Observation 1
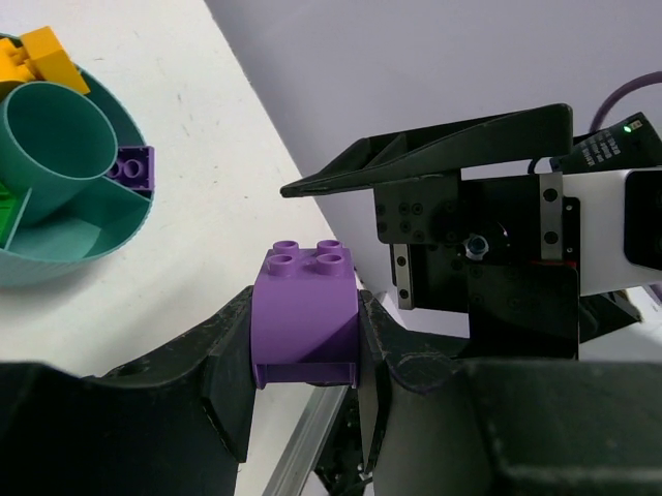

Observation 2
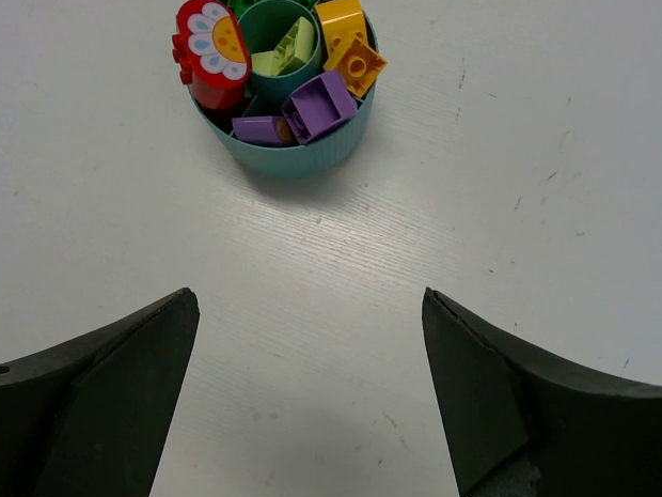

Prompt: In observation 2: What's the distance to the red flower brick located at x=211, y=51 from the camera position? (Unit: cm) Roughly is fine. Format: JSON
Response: {"estimate_cm": 27}

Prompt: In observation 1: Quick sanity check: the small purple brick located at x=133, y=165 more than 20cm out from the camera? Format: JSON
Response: {"estimate": true}

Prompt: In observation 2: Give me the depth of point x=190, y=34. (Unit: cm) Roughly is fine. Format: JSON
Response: {"estimate_cm": 27}

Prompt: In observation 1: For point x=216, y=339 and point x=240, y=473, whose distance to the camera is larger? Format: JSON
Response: {"estimate": "point x=240, y=473"}

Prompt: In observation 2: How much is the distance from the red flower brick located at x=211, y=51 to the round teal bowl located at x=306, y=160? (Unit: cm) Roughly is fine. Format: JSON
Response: {"estimate_cm": 10}

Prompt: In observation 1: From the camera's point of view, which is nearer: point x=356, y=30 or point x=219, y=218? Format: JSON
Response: {"estimate": "point x=219, y=218"}

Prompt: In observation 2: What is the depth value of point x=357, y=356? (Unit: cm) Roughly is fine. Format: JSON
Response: {"estimate_cm": 37}

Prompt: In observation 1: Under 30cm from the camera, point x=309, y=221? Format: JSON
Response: {"estimate": false}

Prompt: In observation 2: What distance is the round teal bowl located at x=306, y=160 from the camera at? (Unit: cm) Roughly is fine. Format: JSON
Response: {"estimate_cm": 33}

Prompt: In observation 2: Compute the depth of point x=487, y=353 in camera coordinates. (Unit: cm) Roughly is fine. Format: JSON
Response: {"estimate_cm": 9}

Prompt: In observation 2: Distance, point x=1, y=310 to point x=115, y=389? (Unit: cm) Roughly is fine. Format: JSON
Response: {"estimate_cm": 40}

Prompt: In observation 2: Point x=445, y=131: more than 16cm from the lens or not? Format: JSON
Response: {"estimate": true}

